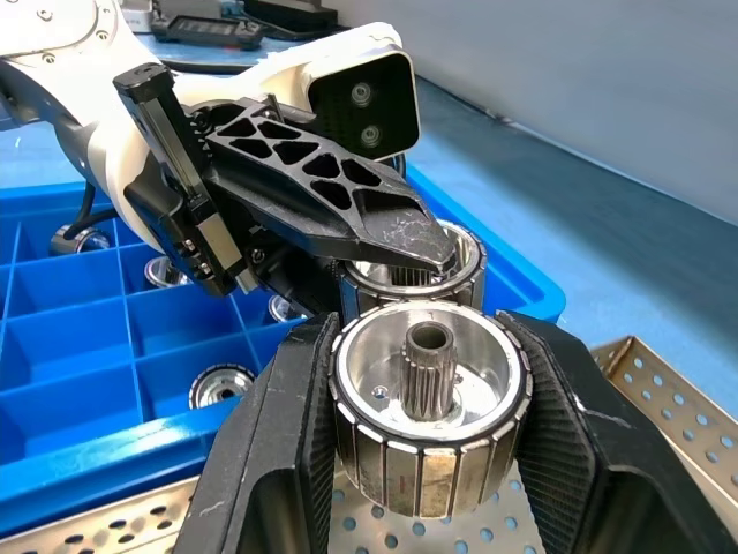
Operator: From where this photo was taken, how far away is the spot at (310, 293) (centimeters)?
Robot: 14.9 centimeters
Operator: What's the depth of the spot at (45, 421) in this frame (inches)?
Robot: 8.3 inches
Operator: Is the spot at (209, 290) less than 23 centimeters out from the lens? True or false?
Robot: true
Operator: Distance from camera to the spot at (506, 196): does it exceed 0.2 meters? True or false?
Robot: true
